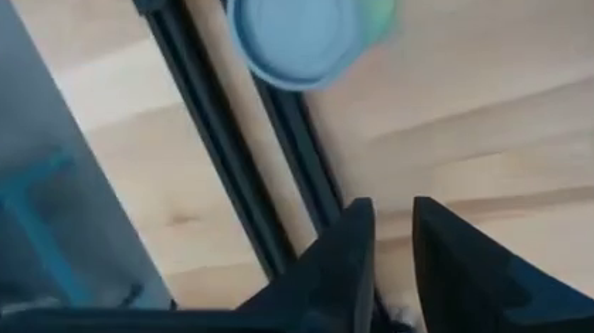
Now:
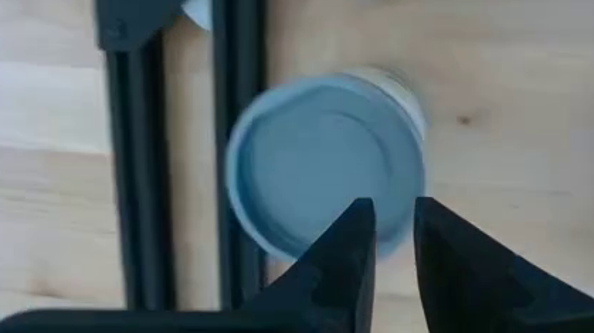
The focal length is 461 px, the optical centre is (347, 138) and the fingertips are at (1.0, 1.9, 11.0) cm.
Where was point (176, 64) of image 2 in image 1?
[199, 10]
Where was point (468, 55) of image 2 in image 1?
out of view
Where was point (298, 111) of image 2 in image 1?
out of view
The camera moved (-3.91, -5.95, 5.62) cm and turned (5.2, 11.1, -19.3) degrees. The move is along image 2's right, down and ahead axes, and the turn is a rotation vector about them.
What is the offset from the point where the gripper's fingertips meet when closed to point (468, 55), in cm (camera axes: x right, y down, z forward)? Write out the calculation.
In image 1: out of view, so can't triangulate
Depth by eye ≈ 21.2 cm
Right of the camera = (x - centre x) · depth / focal length = (468 - 347) · 21.2 / 461 = 5.6 cm
Down from the camera = (y - centre y) · depth / focal length = (55 - 138) · 21.2 / 461 = -3.8 cm
From the fingertips = (right, down, depth) - fingertips = (5.6, -3.8, 21.2) - (1.0, 1.9, 11.0) = (4.6, -5.7, 10.2) cm
Between the fingers? no
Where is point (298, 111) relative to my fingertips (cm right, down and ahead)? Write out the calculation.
In image 1: out of view, so can't triangulate
Depth by eye ≈ 14.8 cm
Right of the camera = (x - centre x) · depth / focal length = (298 - 347) · 14.8 / 461 = -1.6 cm
Down from the camera = (y - centre y) · depth / focal length = (111 - 138) · 14.8 / 461 = -0.9 cm
From the fingertips = (right, down, depth) - fingertips = (-1.6, -0.9, 14.8) - (1.0, 1.9, 11.0) = (-2.6, -2.8, 3.8) cm
Between the fingers? no
